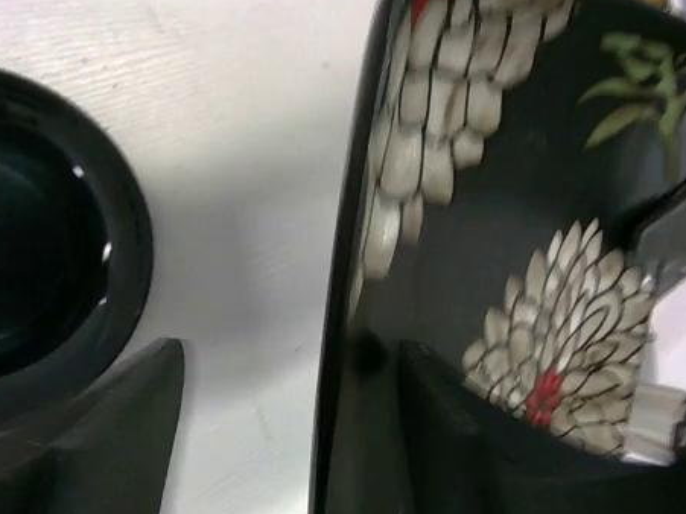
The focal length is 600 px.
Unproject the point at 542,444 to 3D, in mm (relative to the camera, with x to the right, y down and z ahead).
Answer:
(27, 26, 82)

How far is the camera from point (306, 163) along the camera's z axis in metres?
0.344

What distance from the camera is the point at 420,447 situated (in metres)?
0.112

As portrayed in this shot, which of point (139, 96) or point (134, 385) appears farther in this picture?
point (139, 96)

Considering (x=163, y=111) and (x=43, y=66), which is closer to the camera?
(x=43, y=66)

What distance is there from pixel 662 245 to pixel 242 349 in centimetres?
20.8

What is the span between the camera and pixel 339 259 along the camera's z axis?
0.423 ft

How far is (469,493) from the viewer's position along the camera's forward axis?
7.8 centimetres

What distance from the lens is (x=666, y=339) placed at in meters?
0.637

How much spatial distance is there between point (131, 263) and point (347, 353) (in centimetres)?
17.5

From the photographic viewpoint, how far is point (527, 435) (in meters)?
0.086

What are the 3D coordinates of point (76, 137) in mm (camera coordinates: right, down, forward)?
(-116, -52, 255)

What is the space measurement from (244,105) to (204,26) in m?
0.043

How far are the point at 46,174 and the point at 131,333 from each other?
81 mm

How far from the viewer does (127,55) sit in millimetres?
278

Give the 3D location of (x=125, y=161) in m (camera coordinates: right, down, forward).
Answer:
(-0.100, -0.044, 0.270)

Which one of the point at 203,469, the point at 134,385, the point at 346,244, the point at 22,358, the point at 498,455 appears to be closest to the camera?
the point at 498,455

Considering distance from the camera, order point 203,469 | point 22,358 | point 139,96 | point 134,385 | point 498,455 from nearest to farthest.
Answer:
point 498,455, point 134,385, point 22,358, point 139,96, point 203,469

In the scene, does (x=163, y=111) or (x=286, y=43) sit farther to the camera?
(x=286, y=43)

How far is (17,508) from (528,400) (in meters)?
0.168

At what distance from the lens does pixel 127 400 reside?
0.099 m

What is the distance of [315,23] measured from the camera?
0.342 metres

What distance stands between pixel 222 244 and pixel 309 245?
0.183 ft
